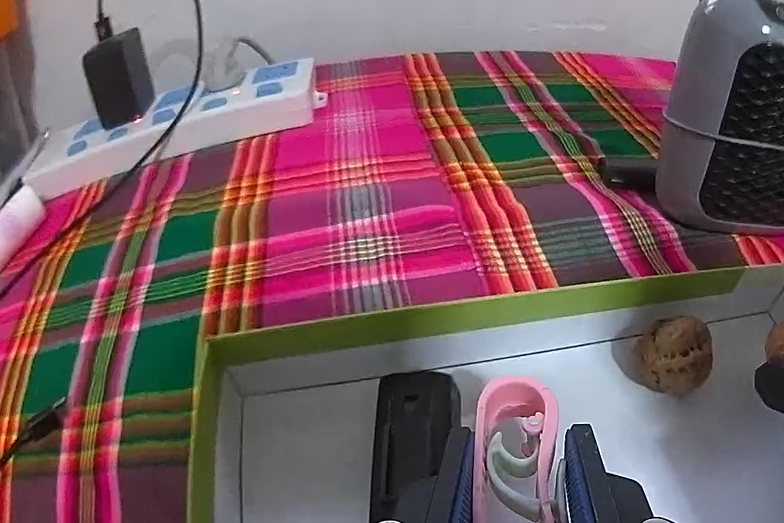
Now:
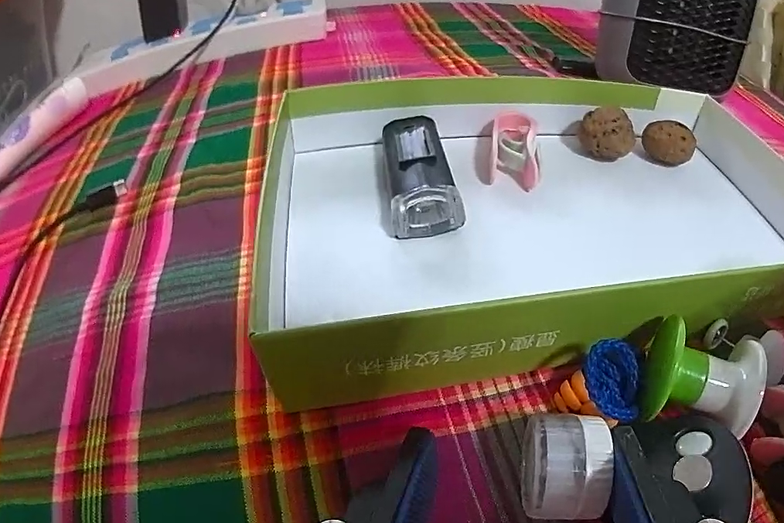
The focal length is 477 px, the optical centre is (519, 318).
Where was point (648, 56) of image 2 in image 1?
[728, 187]
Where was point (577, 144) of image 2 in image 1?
[630, 358]
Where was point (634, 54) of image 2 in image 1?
[710, 186]
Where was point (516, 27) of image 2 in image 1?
[553, 95]
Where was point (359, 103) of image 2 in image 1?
[318, 339]
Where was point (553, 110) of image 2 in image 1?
[599, 320]
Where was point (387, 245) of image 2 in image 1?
out of view
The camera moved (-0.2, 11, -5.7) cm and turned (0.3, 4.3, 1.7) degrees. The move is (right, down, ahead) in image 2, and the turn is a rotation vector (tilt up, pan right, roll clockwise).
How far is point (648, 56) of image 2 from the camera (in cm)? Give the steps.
Same point in image 1: (728, 187)
Lens distortion: too large to triangulate
Depth by eye ≈ 27.7 cm
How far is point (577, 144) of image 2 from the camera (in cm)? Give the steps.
Same point in image 1: (630, 358)
Lens distortion: too large to triangulate
Depth by eye ≈ 24.3 cm
